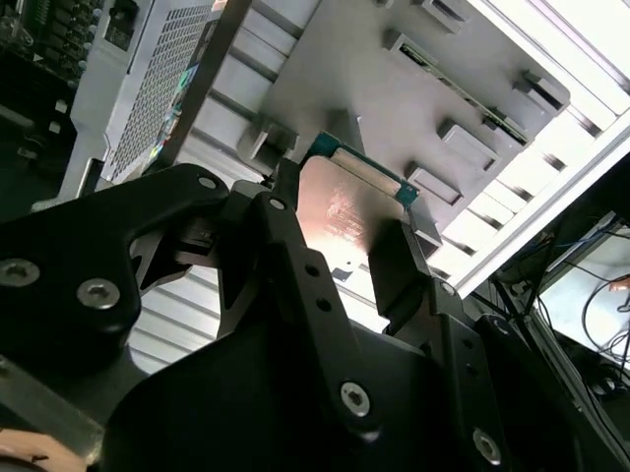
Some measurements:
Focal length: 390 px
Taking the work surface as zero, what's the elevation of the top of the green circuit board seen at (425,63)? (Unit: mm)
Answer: It reaches 35 mm.
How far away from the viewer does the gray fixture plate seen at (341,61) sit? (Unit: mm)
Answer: Roughly 316 mm from the viewpoint.
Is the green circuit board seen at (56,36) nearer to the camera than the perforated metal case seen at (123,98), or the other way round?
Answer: The perforated metal case is nearer.
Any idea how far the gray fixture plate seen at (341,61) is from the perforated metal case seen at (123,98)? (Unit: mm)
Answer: roughly 193 mm
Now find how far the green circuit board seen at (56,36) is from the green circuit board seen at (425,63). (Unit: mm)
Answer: Around 280 mm.
